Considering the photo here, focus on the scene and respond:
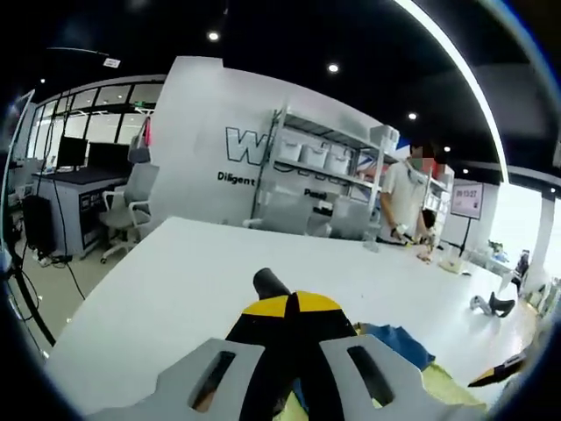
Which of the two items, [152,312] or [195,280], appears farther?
[195,280]

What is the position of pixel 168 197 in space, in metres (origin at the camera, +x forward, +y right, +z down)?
(2.143, -1.556, -0.164)

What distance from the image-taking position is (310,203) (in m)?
1.993

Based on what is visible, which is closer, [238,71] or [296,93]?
[238,71]

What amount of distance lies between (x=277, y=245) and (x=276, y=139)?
143.2 centimetres

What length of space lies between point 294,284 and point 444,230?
494.4 cm

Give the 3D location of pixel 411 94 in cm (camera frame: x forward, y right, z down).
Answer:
(205.8, 205.5, -188.0)

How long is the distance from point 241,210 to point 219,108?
1483mm

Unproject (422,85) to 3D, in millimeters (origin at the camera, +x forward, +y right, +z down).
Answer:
(1735, 2059, -1871)

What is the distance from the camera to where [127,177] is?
1.670m

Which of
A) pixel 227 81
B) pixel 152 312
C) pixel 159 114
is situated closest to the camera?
pixel 152 312

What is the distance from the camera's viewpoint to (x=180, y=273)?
1.341 feet

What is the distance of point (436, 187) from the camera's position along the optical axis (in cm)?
321.7

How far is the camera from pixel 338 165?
222.3 cm

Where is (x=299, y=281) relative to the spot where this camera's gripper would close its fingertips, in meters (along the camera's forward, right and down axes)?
(0.401, 0.045, 0.163)

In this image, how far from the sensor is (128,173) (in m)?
1.698

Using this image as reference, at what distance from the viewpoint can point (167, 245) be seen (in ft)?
1.743

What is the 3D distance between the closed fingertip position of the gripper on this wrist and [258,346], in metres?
0.071

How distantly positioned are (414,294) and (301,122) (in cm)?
216.4

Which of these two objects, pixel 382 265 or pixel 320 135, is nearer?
pixel 382 265

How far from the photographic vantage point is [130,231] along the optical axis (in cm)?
157.1

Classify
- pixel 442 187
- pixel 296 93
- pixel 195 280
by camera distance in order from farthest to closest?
pixel 442 187
pixel 296 93
pixel 195 280

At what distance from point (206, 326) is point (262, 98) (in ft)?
9.026

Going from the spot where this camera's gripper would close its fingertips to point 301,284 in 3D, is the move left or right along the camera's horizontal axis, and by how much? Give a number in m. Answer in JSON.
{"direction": "right", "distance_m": 0.052}

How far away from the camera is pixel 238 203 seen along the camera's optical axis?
253.7 centimetres

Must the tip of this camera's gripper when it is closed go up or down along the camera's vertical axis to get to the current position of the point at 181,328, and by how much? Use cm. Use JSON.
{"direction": "down", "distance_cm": 15.9}

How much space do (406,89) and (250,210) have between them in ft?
10.257
